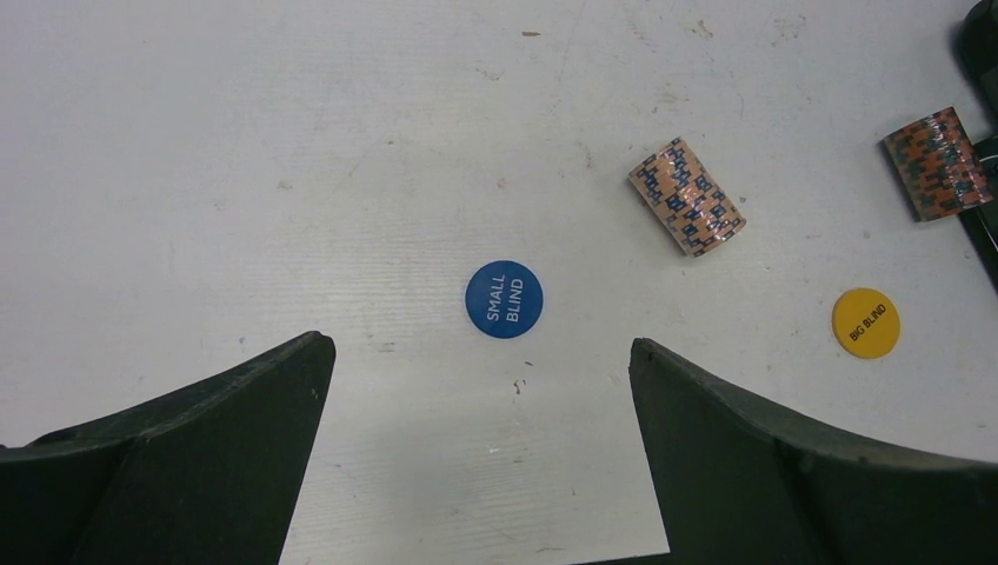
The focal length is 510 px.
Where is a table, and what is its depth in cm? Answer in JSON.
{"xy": [235, 141], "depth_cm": 32.0}
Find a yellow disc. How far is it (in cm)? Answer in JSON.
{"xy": [867, 324], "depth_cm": 34.4}
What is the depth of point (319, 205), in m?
0.320
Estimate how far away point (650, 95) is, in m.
0.353
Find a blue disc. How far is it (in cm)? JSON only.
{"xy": [504, 300], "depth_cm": 32.3}
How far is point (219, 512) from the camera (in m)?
0.091
